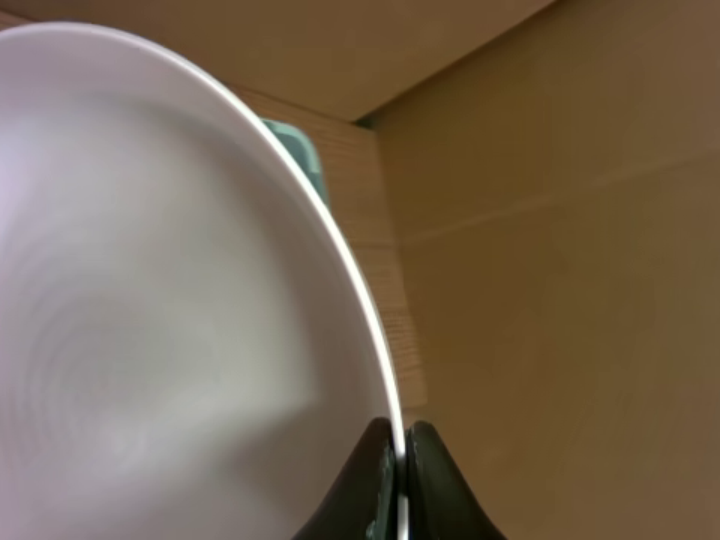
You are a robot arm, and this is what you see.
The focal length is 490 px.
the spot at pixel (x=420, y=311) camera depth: 61.1 cm
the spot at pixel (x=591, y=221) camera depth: 47.2 cm
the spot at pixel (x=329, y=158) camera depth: 58.5 cm
